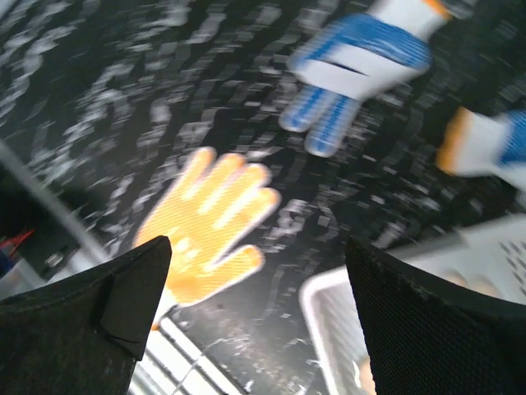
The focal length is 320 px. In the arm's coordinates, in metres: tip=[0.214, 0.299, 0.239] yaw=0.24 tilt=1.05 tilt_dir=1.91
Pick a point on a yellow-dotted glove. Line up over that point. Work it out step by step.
Yellow-dotted glove: at (218, 202)
Spot straight below the gripper: (295, 253)
Offset right in the picture ≈ -0.090 m
Offset up in the picture ≈ 0.060 m
Picture right, in the arm's axes = (cos(yaw), sin(yaw)) = (cos(0.24), sin(0.24)) = (0.971, 0.238)
Picture up, in the arm's axes = (-sin(yaw), cos(yaw)) = (-0.238, 0.971)
Move = offset right × picture right + offset up × picture up = -0.090 × (0.971, 0.238) + 0.060 × (-0.238, 0.971) = (-0.102, 0.037) m
Goal = tip + move = (0.214, 0.299) + (-0.102, 0.037) = (0.112, 0.336) m
Length of the move = √((-0.102)² + 0.037²) = 0.109 m
Lined up before moving (within 0.02 m)? 0.109 ≥ 0.02, so no
